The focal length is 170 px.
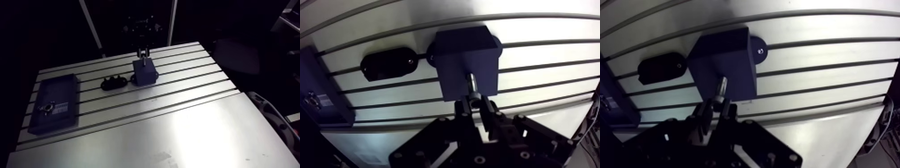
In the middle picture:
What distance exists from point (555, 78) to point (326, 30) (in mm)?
439

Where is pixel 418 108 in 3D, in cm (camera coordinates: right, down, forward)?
(-5.2, 4.7, 35.1)

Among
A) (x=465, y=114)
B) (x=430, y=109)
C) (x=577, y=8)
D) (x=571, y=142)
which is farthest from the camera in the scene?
(x=430, y=109)

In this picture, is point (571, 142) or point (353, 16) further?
point (353, 16)

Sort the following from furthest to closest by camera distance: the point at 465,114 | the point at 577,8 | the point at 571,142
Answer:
1. the point at 577,8
2. the point at 465,114
3. the point at 571,142

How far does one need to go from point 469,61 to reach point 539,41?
15.3 cm

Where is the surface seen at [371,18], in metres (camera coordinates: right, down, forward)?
(-0.106, -0.100, 0.224)

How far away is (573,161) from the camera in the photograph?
1748mm

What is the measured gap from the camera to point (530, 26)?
0.23 metres

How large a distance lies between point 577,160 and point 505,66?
2535 millimetres

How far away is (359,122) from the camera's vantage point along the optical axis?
1.286 ft

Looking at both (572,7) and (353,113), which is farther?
(353,113)

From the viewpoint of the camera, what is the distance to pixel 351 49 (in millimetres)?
259

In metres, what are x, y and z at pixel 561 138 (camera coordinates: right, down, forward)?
(0.085, 0.038, 0.098)

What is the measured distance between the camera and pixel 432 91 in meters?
0.32

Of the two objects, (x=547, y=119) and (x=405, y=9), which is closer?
(x=405, y=9)

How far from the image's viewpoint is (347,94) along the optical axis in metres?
0.33

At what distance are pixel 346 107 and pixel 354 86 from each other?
0.232 feet

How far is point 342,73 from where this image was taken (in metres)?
0.29

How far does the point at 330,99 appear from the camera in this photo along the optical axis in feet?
0.97

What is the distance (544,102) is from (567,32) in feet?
0.58

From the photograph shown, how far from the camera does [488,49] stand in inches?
7.21

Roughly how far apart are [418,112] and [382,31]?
18.5 cm
